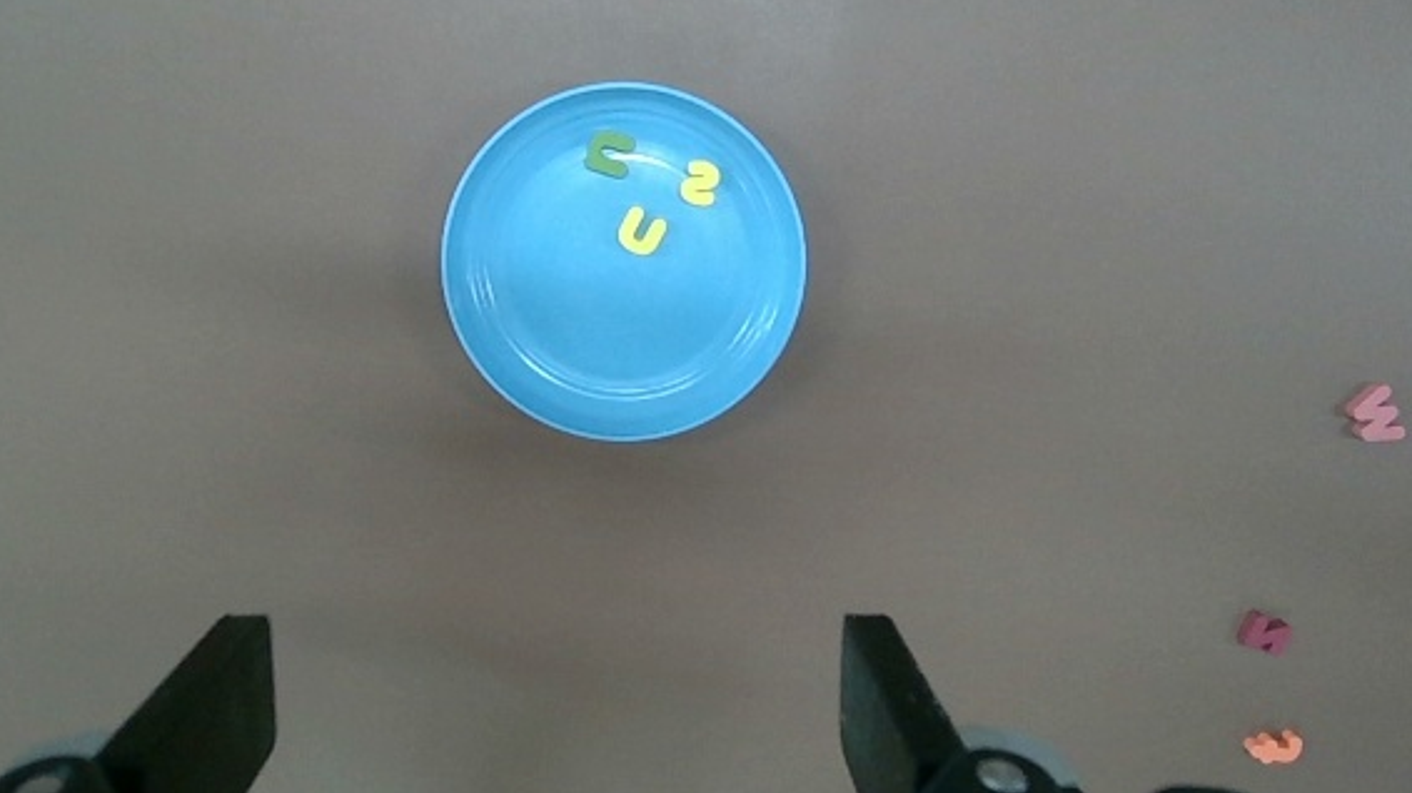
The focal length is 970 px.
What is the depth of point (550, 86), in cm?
53.4
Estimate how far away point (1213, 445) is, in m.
0.569
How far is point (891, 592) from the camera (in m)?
0.585
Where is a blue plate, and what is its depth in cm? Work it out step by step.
Position in the image: (622, 240)
Edge pixels: (442, 261), (804, 261)
Apparent size = 804 − 442 = 362 px
True size ≈ 19.7 cm
Distance = focal length × true size ÷ apparent size = 970 × 19.7 ÷ 362 = 52.8 cm
